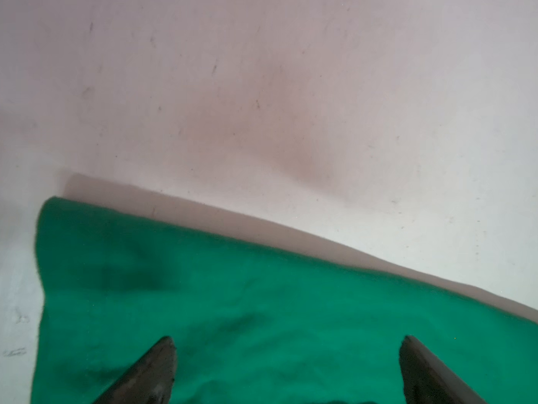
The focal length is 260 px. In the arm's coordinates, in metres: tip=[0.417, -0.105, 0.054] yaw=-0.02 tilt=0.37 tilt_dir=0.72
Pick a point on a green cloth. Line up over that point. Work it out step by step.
Green cloth: at (289, 328)
Going straight down, the gripper lands at: (262, 294)
Gap right in the image ~ 0.015 m
Gap up in the image ~ -0.024 m
Image right, in the arm's axes = (cos(yaw), sin(yaw)) = (cos(-0.02), sin(-0.02)) = (1.000, -0.020)
Image up, in the arm's axes = (-sin(yaw), cos(yaw)) = (0.020, 1.000)
Move = gap right * image right + gap up * image up = 0.015 * (1.000, -0.020) + (-0.024) * (0.020, 1.000) = (0.015, -0.024) m
New position = tip + move = (0.417, -0.105) + (0.015, -0.024) = (0.432, -0.129) m
Distance to move = sqrt(0.015**2 + (-0.024)**2) = 0.028 m
Lined up before moving (within 0.02 m)? 0.028 >= 0.02, so no
